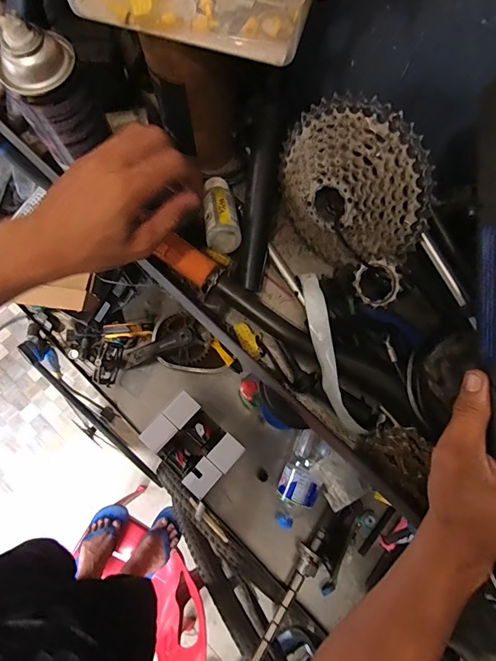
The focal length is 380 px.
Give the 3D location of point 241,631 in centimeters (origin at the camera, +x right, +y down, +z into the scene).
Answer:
(-1.5, 72.8, 93.2)

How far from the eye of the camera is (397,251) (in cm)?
36.1

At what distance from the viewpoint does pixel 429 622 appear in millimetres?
288

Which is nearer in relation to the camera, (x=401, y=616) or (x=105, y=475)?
(x=401, y=616)

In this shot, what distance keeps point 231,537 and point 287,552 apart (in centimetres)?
17.8

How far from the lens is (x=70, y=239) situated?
283 millimetres

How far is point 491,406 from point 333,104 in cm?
27.4

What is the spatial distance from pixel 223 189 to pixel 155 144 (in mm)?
139

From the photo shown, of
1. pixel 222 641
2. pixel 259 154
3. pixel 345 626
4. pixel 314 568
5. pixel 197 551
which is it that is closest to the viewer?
pixel 345 626

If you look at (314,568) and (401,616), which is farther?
(314,568)

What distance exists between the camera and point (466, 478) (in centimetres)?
26.3

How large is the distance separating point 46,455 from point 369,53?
6.041ft

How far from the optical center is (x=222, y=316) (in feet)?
1.356

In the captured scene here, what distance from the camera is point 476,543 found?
0.265 meters

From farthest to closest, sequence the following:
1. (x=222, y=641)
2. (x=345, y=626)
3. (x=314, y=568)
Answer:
(x=222, y=641)
(x=314, y=568)
(x=345, y=626)

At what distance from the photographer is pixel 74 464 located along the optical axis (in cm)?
168.2

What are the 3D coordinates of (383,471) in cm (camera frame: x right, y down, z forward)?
(12.7, 13.2, 36.1)

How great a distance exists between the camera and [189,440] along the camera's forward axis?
0.903 meters

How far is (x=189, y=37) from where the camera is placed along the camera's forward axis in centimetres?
30.1

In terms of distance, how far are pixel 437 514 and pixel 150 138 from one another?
1.166ft

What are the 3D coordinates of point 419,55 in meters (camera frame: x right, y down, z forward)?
(0.143, -0.231, 0.319)

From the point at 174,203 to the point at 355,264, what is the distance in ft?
0.642
